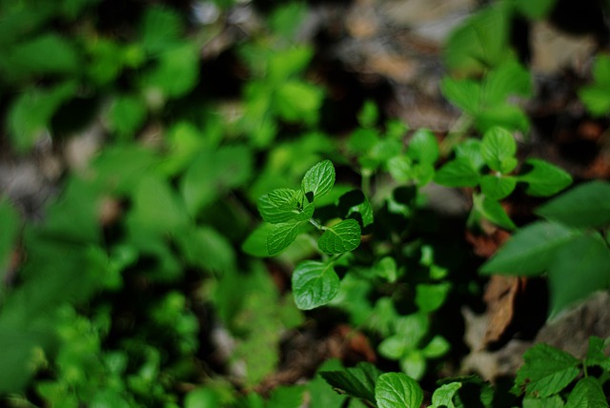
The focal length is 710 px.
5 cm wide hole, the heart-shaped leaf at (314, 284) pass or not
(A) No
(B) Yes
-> B
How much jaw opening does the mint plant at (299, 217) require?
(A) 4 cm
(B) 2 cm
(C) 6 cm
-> C
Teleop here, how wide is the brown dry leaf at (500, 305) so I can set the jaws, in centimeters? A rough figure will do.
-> 2 cm
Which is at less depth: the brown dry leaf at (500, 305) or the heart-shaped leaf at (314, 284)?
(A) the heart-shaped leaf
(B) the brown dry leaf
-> A
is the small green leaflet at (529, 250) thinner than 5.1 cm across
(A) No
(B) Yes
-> B
